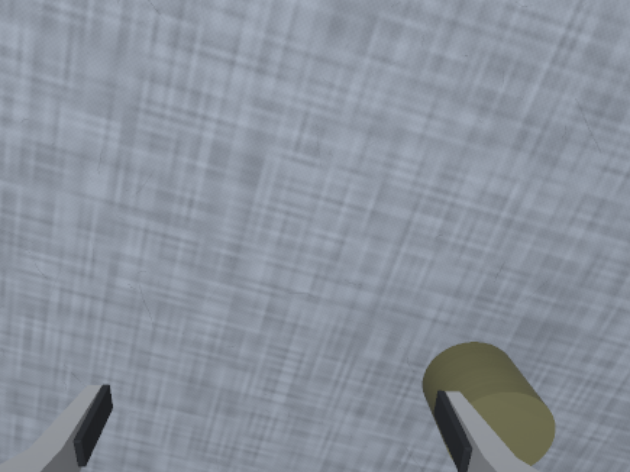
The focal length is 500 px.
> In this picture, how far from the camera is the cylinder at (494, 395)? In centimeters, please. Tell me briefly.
Roughly 21.6 centimetres from the viewpoint.
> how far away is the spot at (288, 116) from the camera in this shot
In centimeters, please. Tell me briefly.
Roughly 21.6 centimetres from the viewpoint.
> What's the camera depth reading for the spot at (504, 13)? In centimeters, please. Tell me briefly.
21.0 centimetres or so.
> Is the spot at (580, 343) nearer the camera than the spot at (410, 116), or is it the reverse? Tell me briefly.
The spot at (410, 116), it seems.
